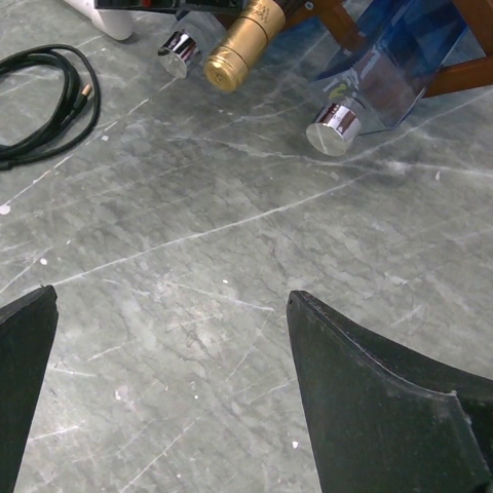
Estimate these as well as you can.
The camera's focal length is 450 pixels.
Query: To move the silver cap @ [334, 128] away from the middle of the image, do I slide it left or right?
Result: right
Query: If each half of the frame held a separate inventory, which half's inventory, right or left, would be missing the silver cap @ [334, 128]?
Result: left
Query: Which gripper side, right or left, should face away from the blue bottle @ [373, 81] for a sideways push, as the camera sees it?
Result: left
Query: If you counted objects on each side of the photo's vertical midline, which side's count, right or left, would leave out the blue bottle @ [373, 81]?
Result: left
